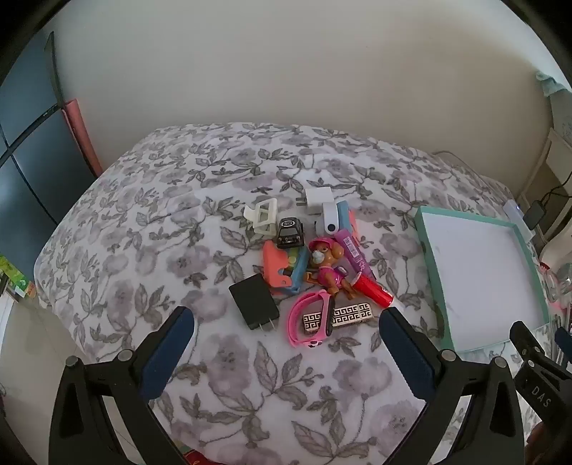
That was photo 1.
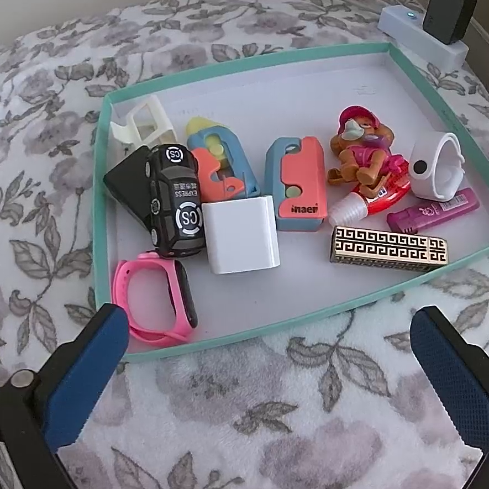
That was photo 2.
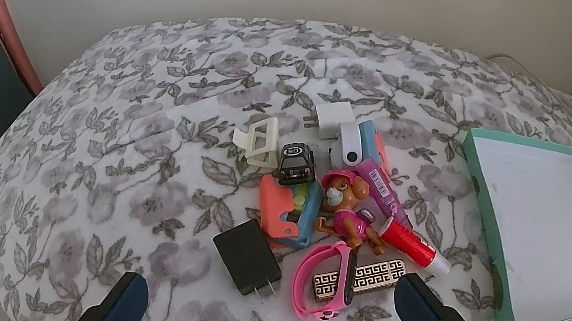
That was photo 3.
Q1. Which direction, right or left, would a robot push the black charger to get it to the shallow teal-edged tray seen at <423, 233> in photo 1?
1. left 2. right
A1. 2

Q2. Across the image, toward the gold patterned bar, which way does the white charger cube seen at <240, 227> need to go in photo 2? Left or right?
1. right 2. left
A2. 1

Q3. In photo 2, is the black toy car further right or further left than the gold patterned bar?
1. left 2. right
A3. 1

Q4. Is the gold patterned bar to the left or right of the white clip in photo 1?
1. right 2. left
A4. 1

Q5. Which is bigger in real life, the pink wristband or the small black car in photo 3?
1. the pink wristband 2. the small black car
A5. 1

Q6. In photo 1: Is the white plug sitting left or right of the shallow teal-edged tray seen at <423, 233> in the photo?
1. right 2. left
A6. 2

